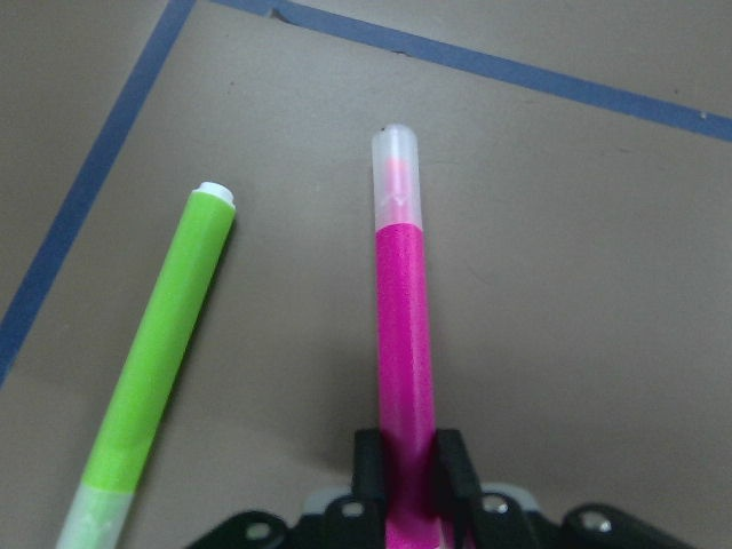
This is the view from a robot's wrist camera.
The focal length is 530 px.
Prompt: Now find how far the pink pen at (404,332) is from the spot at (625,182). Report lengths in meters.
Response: 0.101

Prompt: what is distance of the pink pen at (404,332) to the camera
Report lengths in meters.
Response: 0.155

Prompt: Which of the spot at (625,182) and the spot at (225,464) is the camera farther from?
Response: spot at (625,182)

